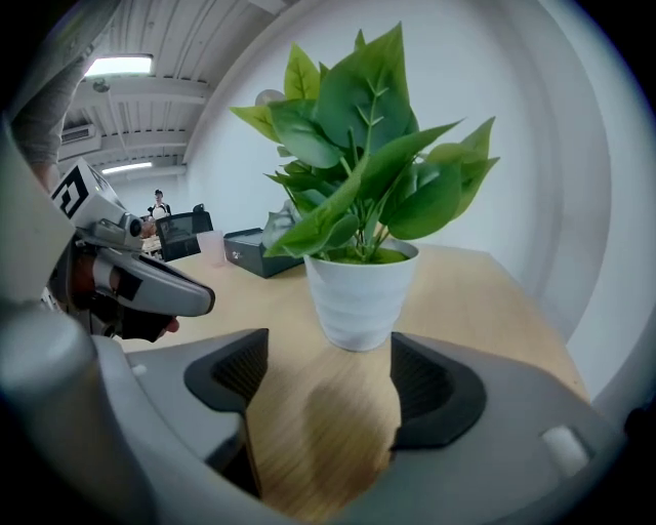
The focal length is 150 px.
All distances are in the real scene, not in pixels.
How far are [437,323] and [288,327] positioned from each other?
0.615ft

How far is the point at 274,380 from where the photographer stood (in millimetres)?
112

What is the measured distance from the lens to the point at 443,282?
0.26 metres

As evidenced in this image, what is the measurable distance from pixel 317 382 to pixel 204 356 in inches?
4.14

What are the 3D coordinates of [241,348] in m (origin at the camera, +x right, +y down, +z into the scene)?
(-0.038, 0.039, 0.057)

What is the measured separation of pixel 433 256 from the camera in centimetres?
40.0

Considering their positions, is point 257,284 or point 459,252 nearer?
point 257,284

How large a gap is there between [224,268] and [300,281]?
0.793ft

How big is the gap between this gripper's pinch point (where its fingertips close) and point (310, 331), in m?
0.08

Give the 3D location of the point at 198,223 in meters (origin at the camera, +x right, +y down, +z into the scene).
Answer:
(-1.111, -0.308, 1.075)

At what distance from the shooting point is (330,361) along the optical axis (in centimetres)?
13.3

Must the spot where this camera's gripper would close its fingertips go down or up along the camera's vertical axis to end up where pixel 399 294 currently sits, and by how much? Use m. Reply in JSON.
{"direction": "up", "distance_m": 0.024}

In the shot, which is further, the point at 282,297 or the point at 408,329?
the point at 282,297

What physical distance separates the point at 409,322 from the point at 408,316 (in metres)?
0.01

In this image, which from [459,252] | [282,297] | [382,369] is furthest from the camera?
[459,252]

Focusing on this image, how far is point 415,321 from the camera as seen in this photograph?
0.572 feet

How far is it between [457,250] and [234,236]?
73.9cm

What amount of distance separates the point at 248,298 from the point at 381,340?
0.706 ft

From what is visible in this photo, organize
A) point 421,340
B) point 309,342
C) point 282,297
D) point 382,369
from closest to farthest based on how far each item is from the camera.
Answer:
point 421,340 → point 382,369 → point 309,342 → point 282,297

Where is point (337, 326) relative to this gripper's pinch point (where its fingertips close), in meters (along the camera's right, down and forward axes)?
(0.015, 0.009, 0.028)

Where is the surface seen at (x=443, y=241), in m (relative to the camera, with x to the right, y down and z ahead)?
(0.433, -0.067, 0.508)

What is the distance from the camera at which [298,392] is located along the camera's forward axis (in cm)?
10.3

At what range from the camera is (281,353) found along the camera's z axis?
5.63 inches

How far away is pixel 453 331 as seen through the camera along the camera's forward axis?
0.15 m

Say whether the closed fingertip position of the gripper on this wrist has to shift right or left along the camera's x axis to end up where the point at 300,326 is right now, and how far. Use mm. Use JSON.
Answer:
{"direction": "left", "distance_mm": 28}

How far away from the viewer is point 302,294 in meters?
0.25
